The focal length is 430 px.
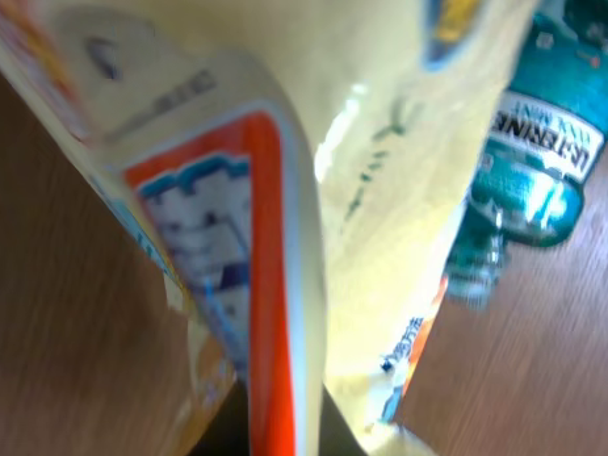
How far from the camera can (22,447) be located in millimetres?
252

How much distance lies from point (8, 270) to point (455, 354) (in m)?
0.27

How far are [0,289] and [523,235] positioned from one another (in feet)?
0.98

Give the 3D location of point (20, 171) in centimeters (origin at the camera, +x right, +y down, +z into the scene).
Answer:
(-16.9, -3.4, 24.2)

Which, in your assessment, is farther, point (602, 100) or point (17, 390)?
point (17, 390)

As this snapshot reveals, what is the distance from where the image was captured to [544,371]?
0.26m

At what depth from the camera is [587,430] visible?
26.3 centimetres

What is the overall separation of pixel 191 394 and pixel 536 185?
222 mm

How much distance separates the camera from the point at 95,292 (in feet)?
0.81

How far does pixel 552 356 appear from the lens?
0.26m

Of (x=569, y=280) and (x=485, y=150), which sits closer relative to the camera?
(x=485, y=150)

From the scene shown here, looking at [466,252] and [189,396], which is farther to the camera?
[189,396]

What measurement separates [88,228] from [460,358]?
234mm

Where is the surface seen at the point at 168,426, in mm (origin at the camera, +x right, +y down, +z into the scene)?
(-83, 122, 254)

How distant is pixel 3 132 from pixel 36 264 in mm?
81

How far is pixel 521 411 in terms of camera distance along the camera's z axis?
261mm

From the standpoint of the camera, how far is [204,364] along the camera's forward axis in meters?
0.25

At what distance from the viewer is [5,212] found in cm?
24.3

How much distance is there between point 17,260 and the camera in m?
0.24

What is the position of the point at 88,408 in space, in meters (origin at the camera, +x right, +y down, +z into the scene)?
(-0.133, 0.111, 0.252)

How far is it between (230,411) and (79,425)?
9.47 inches
